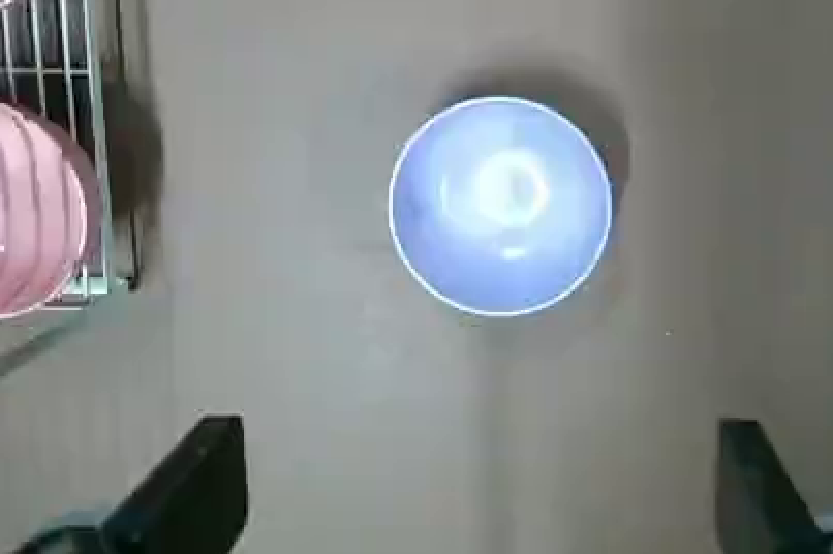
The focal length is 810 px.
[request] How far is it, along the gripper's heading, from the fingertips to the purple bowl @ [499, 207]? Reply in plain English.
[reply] Ignoring sideways offset, the purple bowl @ [499, 207] is ahead of the fingertips along the gripper's pointing direction by 0.381 meters.
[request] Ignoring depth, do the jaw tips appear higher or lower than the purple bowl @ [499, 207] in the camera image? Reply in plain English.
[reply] In the camera image, the jaw tips appear lower than the purple bowl @ [499, 207].
